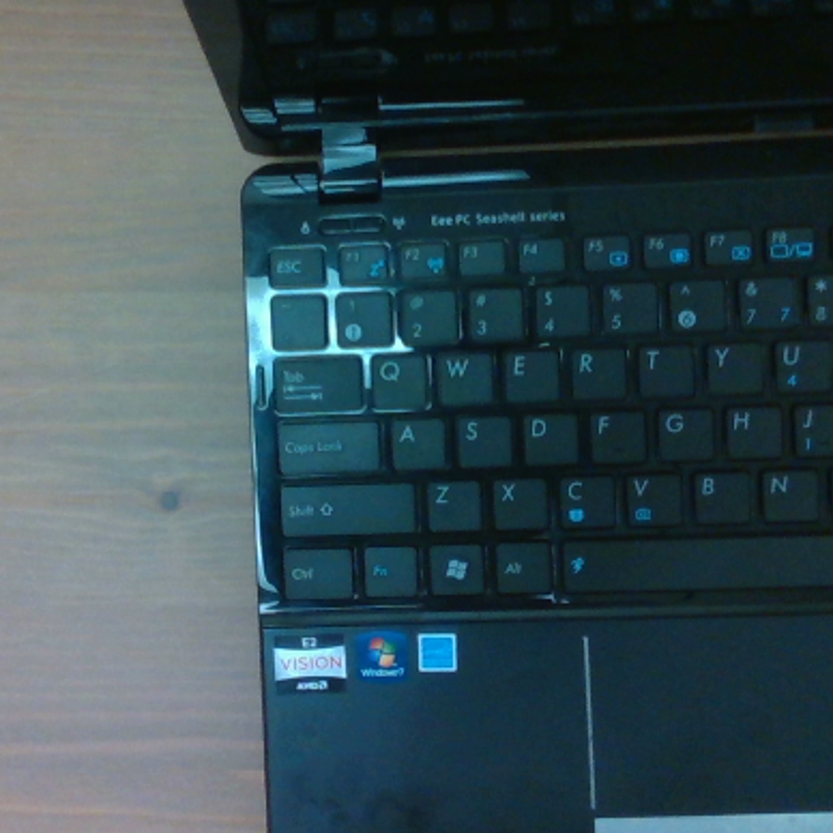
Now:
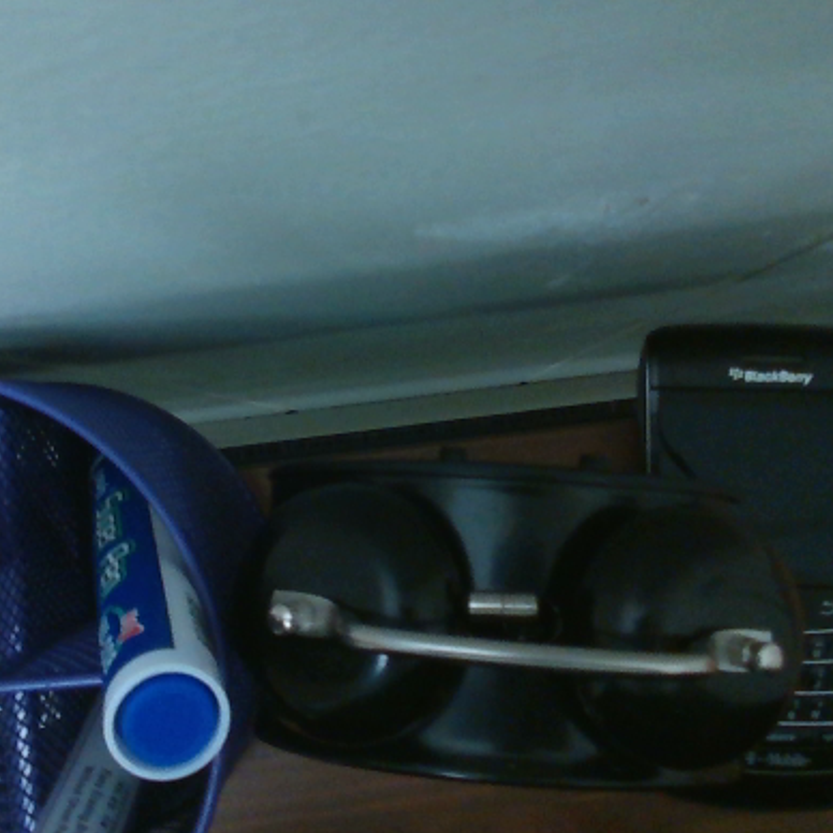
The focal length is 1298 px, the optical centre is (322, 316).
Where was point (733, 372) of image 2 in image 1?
out of view
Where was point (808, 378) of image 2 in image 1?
out of view
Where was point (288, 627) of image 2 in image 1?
out of view
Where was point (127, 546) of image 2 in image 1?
out of view
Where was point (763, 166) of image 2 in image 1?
out of view
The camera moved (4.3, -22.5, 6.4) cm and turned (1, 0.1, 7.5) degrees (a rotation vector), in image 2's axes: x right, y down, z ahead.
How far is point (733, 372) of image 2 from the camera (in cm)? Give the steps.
Same point in image 1: out of view, so can't triangulate
Estimated depth ≈ 29.6 cm
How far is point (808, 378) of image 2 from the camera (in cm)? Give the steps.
Same point in image 1: out of view, so can't triangulate
Estimated depth ≈ 29.5 cm
